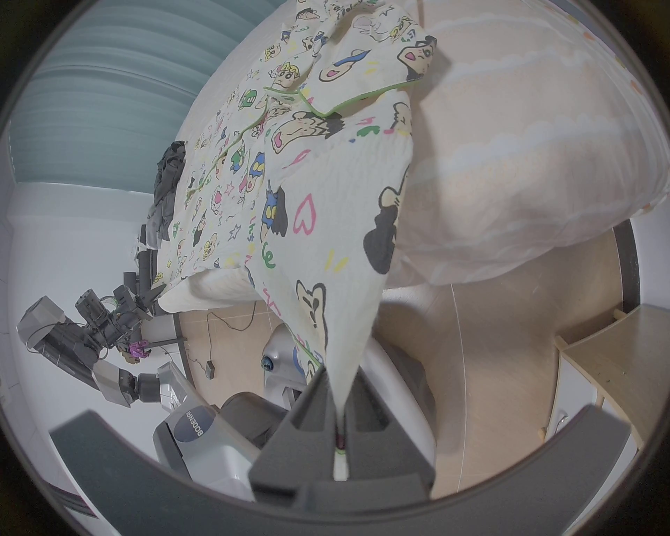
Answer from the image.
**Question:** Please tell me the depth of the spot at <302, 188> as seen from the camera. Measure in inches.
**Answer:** 3.7 in

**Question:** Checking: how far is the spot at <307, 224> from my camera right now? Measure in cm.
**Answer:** 9.1 cm

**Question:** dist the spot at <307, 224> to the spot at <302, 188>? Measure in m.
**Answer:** 0.022 m

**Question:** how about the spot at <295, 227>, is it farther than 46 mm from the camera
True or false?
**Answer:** true

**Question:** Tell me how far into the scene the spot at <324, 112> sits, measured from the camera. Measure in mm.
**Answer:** 108 mm

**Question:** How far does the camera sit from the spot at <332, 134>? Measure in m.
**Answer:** 0.092 m

